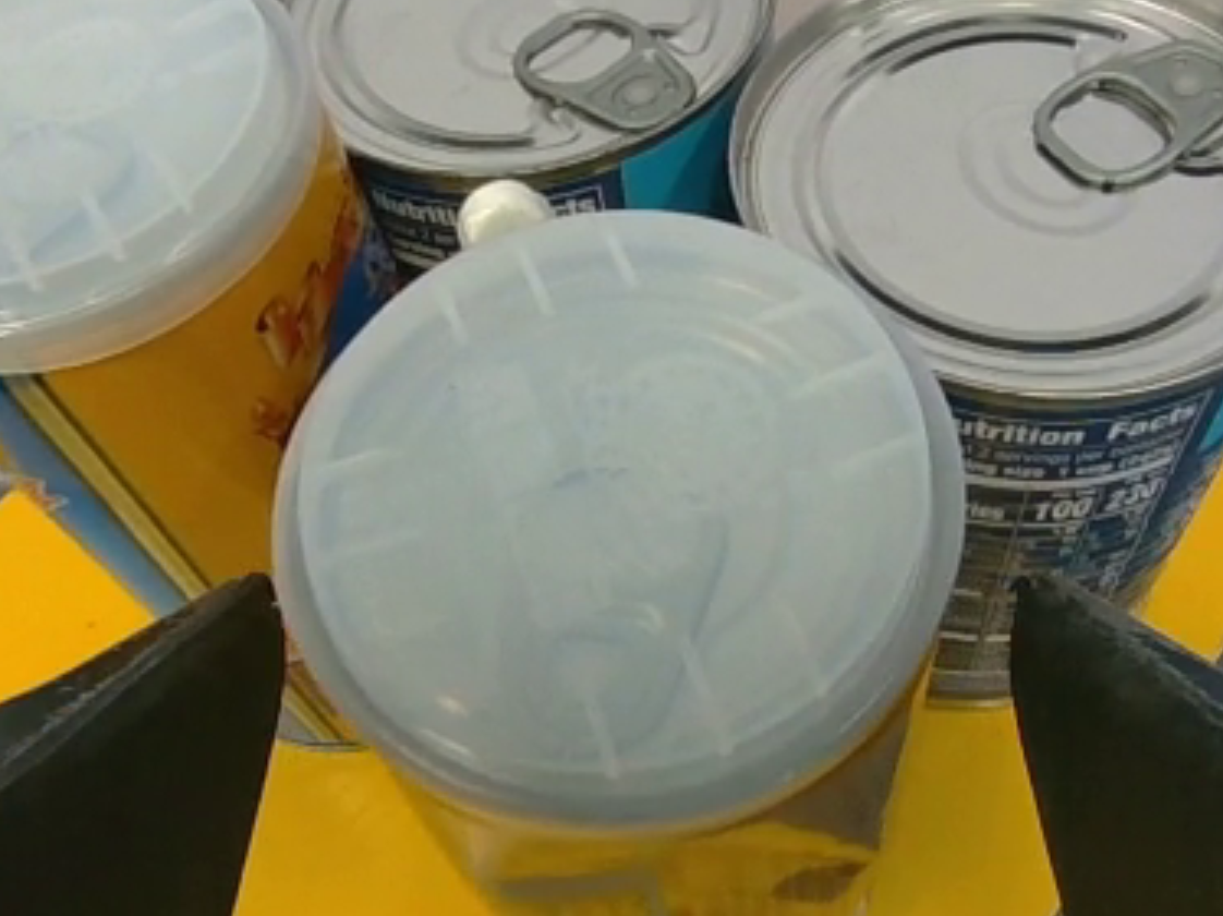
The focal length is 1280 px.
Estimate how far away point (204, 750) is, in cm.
12.4
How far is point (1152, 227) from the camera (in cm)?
17.3
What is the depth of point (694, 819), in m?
0.104
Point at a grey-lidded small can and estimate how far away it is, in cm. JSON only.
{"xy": [1067, 161], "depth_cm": 18.1}
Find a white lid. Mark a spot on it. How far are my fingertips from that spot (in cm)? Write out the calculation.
Where the fingertips would meet: at (641, 619), depth ≈ 14.9 cm
White lid: at (616, 528), depth ≈ 11.2 cm
Ahead = object depth - fingertip depth = 11.2 - 14.9 = -3.7 cm
Right of the fingertips ≈ -0.2 cm
Down from the fingertips ≈ -1.2 cm
Straight-line distance = sqrt(ahead^2 + right^2 + down^2) = sqrt((-3.7)^2 + (-0.2)^2 + (-1.2)^2) = 3.9 cm
